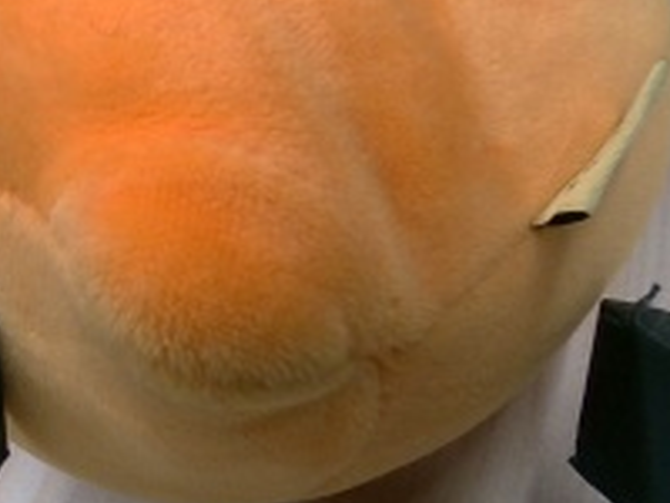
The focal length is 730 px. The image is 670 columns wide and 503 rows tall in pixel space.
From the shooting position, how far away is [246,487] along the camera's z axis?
8.5 centimetres

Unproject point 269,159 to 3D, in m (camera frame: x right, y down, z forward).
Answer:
(-0.006, -0.009, 0.071)

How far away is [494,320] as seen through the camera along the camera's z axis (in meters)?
0.081

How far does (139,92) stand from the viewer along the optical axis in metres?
0.072

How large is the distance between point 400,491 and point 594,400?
0.043 meters

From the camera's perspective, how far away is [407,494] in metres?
0.125

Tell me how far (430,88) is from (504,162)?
0.014 meters

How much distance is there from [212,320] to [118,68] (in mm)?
27

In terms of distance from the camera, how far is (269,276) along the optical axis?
6.9cm

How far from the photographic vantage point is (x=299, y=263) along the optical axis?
7.0 centimetres

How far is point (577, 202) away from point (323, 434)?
0.036 m

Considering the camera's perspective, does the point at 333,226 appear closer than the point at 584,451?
Yes

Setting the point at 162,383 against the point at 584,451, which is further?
the point at 584,451

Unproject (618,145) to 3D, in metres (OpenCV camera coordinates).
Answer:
(0.030, -0.011, 0.084)

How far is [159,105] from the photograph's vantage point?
0.236 ft

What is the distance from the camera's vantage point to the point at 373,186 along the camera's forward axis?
0.075 metres
